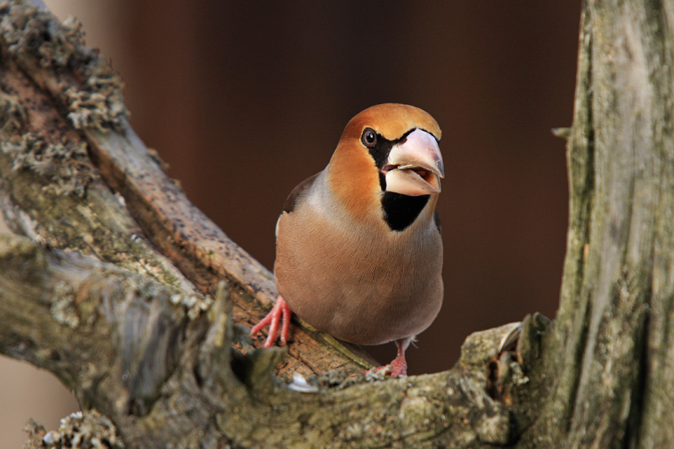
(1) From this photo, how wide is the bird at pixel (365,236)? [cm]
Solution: It measures about 6.4 centimeters.
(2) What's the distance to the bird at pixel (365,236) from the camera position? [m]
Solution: Approximately 0.328 meters.
